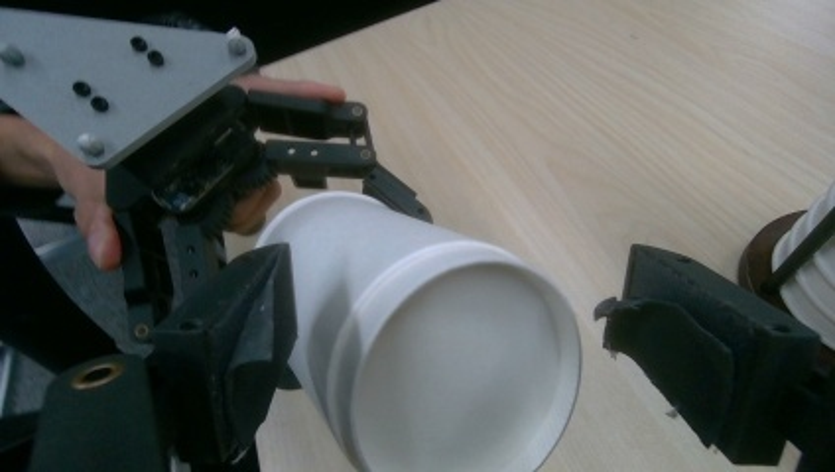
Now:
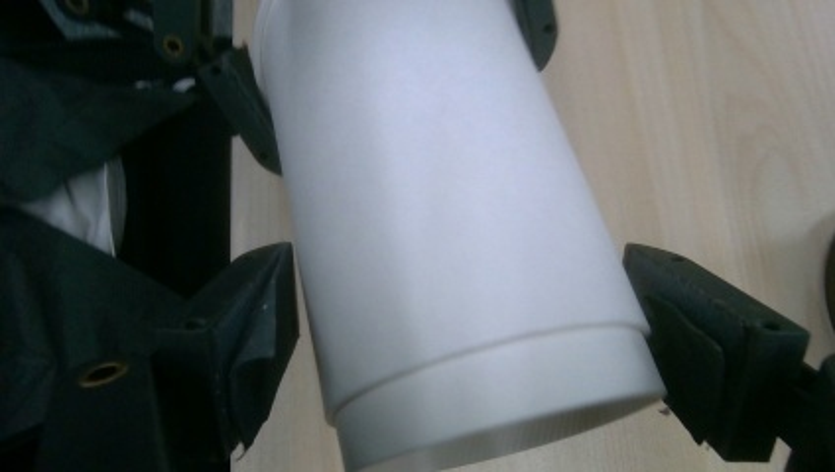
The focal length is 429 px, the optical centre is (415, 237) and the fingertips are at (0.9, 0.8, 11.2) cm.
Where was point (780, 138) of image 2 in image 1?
[652, 225]
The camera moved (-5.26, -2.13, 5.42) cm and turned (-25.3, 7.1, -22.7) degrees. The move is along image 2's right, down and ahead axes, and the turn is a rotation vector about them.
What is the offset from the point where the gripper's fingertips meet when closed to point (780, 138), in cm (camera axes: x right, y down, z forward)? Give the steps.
In image 1: (652, 225)
Lens distortion: small
Corrected for the turn = (652, 225) rotated by (25.3, -7.1, 22.7) degrees = (624, 121)
Shift in x = 624 - 780 = -156 px
Pixels from centre = 624 - 415 = 209 px
Depth = (focal length × move right - pixels from centre × move ahead) / shift = (429 × (-5.26) - 209 × 5.42) / (-156) = (-2256.54 - 1132.78) / (-156) = -3389.32 / (-156) = 21.7 cm
Right of the camera ≈ 18.7 cm
Down from the camera ≈ -5.1 cm
From the fingertips = (right, down, depth) - fingertips = (18.7, -5.1, 21.7) - (0.9, 0.8, 11.2) = (17.8, -5.9, 10.5) cm
Between the fingers? no
